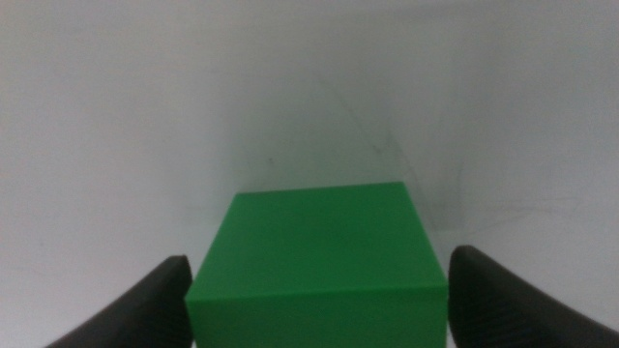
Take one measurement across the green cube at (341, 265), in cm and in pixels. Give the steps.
Real span ≈ 5.4 cm
Edge pixels: (201, 265), (439, 265)
Span in the image = 439 − 201 = 238 px
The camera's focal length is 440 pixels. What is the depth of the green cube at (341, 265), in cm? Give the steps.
Distance from the camera = focal length × real span / span in the image = 440 × 5.4 / 238 = 10.0 cm
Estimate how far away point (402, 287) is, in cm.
9.1
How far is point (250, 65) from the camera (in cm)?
12.2
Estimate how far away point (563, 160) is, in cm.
12.8
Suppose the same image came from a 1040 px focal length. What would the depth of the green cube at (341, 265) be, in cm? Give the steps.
Distance from the camera = focal length × real span / span in the image = 1040 × 5.4 / 238 = 23.6 cm
